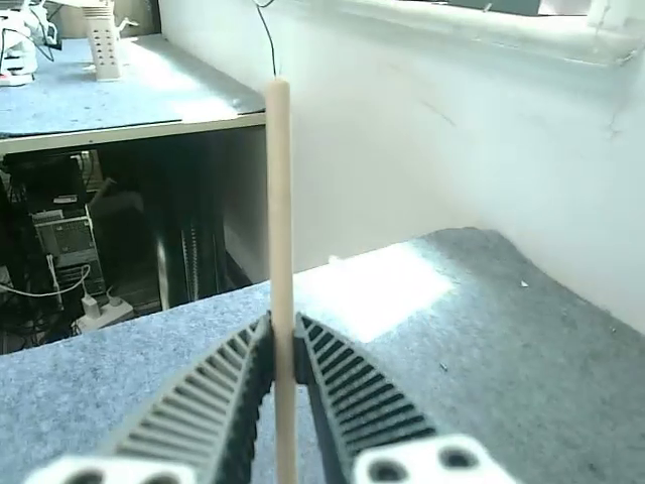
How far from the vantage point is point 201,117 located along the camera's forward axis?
3.391 feet

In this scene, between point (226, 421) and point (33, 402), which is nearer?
point (226, 421)

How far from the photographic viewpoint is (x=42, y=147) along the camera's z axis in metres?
0.909

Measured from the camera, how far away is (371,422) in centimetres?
8.6

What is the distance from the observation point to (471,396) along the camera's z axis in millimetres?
376

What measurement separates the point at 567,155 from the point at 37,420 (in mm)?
534

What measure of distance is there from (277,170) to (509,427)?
13.08 inches

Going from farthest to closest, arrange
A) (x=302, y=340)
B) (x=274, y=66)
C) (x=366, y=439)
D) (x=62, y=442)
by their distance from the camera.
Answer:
1. (x=274, y=66)
2. (x=62, y=442)
3. (x=302, y=340)
4. (x=366, y=439)

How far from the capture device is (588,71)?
0.442 m

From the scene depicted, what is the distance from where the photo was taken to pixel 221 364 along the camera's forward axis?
10.2cm

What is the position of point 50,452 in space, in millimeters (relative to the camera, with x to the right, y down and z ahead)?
(-183, 147, 316)

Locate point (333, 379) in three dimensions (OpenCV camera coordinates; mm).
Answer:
(4, 30, 99)

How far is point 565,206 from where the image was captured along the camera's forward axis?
492mm

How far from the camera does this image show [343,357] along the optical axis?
107mm

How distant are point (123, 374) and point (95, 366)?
0.028 meters

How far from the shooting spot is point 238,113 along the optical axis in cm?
107.4

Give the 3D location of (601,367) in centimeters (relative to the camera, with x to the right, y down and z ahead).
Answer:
(25.9, 11.7, 41.6)

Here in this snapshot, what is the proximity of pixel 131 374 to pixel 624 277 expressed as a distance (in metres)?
0.465

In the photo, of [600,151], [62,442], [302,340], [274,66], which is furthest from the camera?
[274,66]

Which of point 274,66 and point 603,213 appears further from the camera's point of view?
point 274,66

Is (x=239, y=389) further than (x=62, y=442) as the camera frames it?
No

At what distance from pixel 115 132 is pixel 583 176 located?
2.834ft

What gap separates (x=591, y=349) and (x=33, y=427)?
472 millimetres
